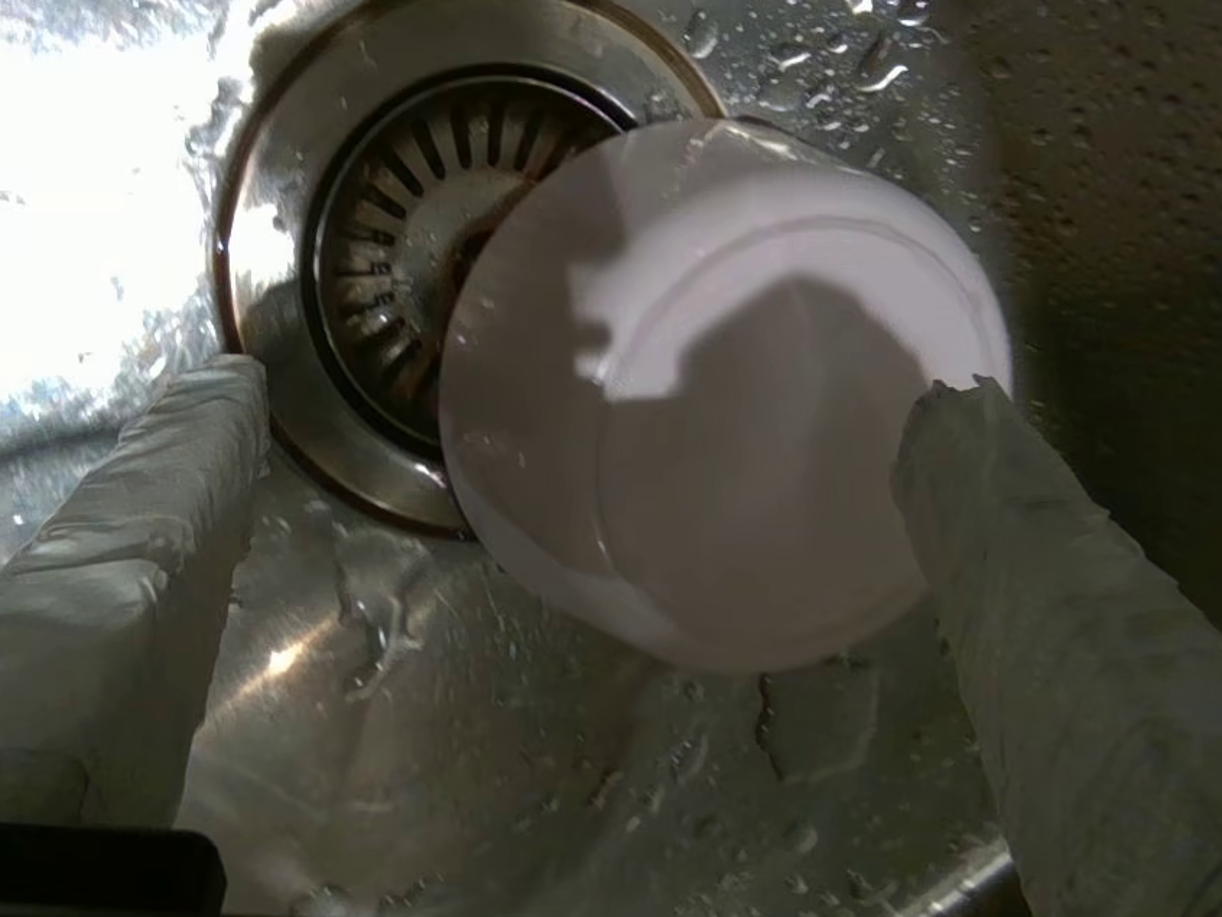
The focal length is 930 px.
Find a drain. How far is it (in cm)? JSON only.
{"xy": [477, 136], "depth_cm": 19.7}
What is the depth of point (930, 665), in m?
0.27
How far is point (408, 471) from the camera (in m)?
0.21
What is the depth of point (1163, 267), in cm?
24.6
